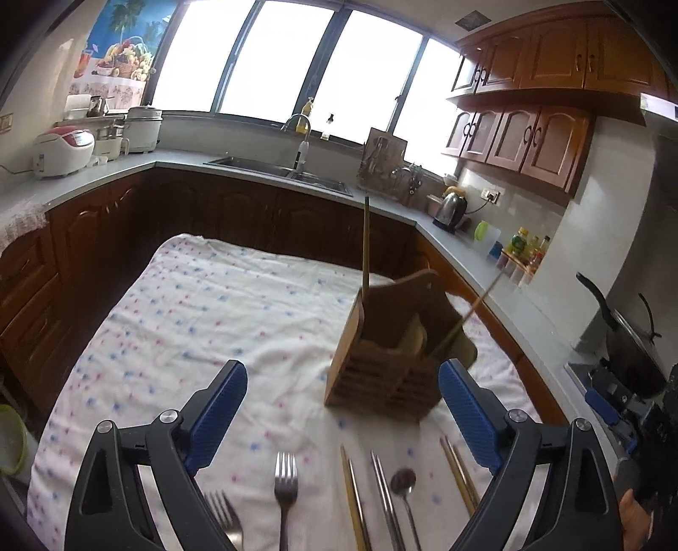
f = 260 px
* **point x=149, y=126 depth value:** 1.01 meters
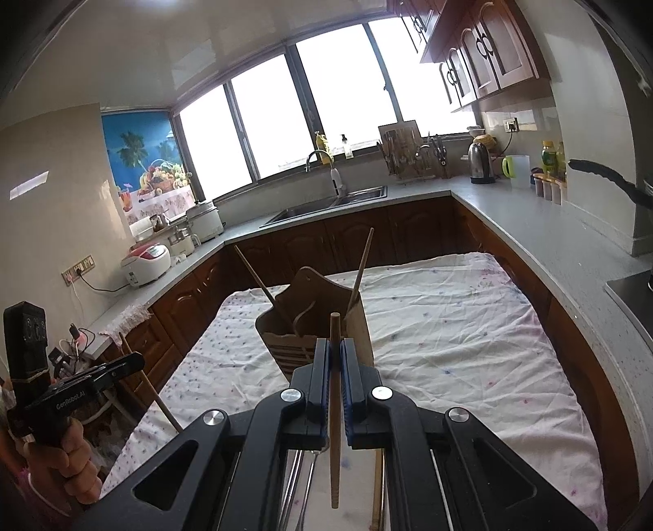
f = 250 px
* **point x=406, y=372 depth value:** 0.36 meters
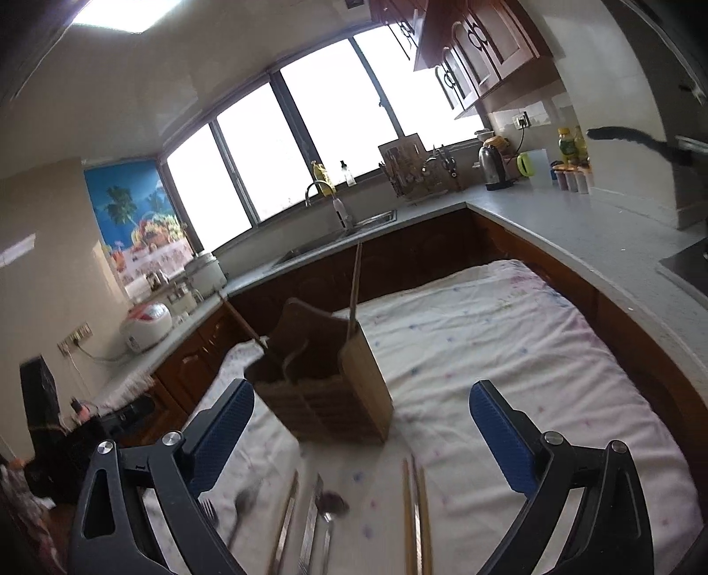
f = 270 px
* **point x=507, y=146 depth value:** 1.29 meters
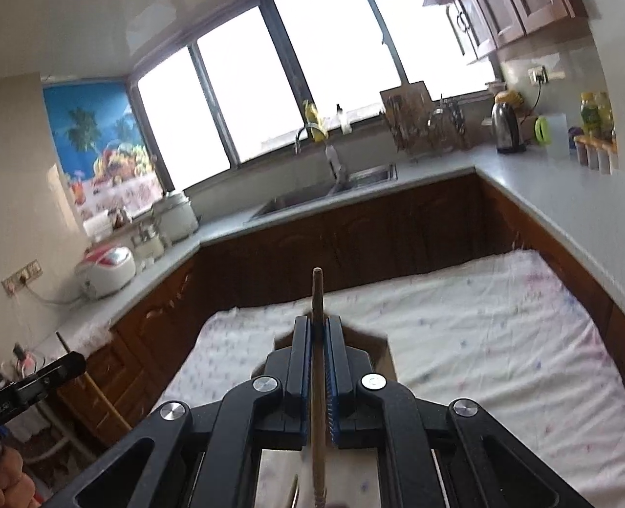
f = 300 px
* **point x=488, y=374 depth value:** 0.34 meters
